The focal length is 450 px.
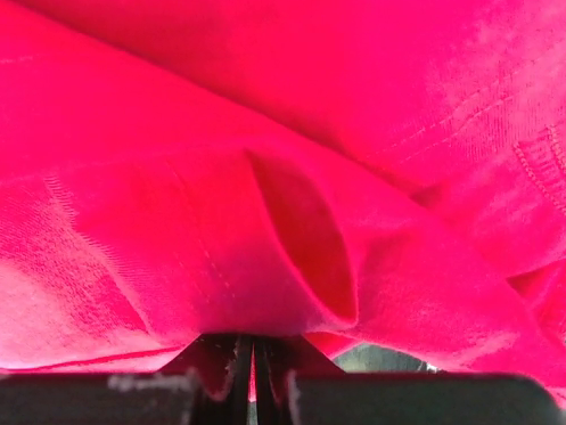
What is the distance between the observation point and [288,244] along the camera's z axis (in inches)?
4.51

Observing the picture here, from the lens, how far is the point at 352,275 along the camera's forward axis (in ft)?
0.402

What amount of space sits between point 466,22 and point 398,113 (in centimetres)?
2.3

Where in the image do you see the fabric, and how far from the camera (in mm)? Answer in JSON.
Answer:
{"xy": [173, 189], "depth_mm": 105}

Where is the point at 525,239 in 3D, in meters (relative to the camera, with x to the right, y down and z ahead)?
(0.076, 0.009, 0.144)

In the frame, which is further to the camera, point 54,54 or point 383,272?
point 383,272

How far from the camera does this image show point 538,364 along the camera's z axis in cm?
15.5

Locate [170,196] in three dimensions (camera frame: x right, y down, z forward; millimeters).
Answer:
(-27, -4, 106)

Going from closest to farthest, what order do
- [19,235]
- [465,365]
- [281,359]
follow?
1. [281,359]
2. [19,235]
3. [465,365]

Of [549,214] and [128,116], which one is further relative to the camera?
[549,214]

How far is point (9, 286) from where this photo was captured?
0.114 meters

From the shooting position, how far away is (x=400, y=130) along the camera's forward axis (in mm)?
110

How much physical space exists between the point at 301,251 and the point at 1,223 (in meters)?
0.074

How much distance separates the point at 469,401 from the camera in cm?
3.2

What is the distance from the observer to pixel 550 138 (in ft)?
0.396

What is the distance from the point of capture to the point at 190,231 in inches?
4.23

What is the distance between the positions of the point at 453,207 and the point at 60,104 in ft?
0.342

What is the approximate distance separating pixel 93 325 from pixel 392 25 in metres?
0.108
